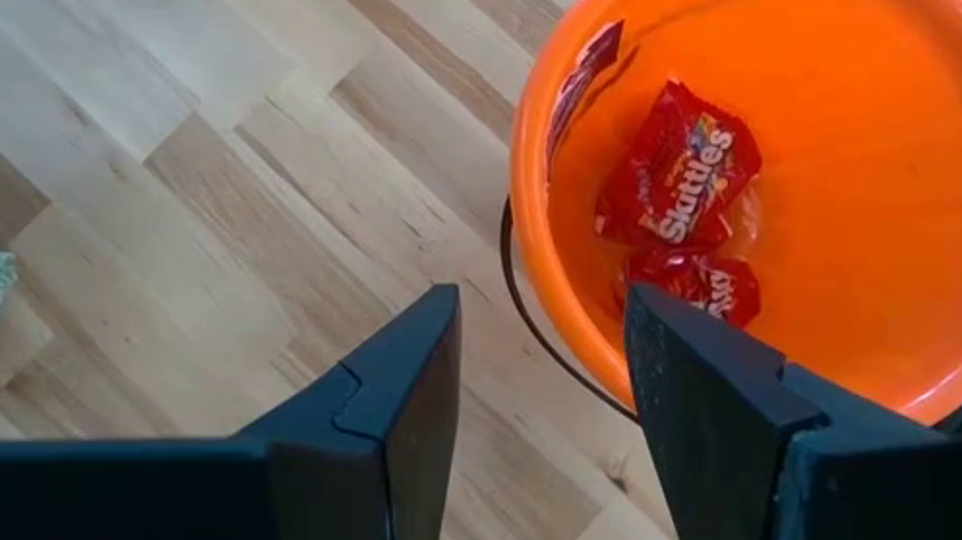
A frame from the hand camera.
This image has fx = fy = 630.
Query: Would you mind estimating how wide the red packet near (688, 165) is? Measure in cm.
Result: approximately 5.3 centimeters
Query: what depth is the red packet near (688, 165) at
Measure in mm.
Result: approximately 298 millimeters
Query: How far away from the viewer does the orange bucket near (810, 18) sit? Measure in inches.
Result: approximately 8.9 inches
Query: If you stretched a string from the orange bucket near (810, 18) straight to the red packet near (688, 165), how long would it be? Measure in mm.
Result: approximately 90 millimeters
